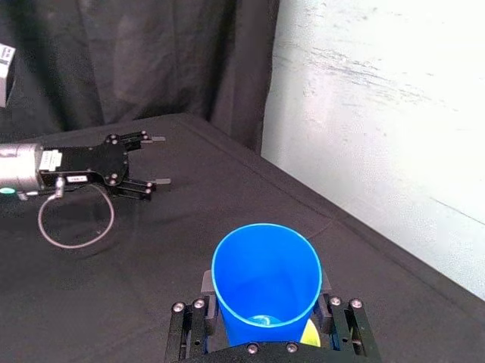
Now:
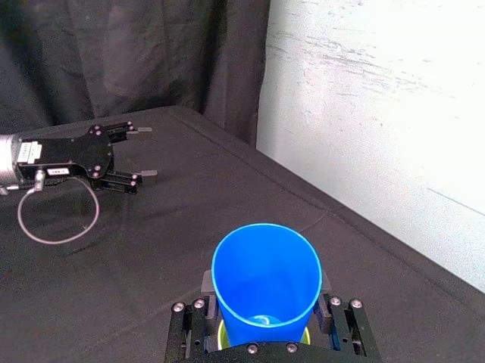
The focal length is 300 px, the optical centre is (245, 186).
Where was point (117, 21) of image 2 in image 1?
[130, 32]
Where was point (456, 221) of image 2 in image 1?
[458, 230]
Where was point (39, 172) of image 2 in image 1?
[60, 179]
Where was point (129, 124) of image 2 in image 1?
[143, 133]
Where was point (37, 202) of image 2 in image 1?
[55, 207]
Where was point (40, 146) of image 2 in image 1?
[60, 154]
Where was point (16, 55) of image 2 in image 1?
[32, 64]
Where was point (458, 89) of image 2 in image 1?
[460, 102]
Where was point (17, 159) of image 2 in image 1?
[39, 167]
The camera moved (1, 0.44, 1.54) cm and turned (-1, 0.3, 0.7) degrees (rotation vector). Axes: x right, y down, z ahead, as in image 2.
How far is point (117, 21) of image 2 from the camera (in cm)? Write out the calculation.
Same point in image 1: (130, 32)
Lens distortion: small
Corrected for the turn = (130, 32) rotated by (1, -0.3, -0.7) degrees = (125, 26)
Disparity in x = 125 − 117 = 8 px, too small to triangulate
Depth ≈ 66.4 cm
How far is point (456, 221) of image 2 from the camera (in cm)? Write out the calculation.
Same point in image 1: (458, 230)
Lens distortion: small
Corrected for the turn = (458, 230) rotated by (1, -0.3, -0.7) degrees = (456, 222)
Disparity in y = 222 − 221 = 1 px, too small to triangulate
Depth ≈ 59.6 cm
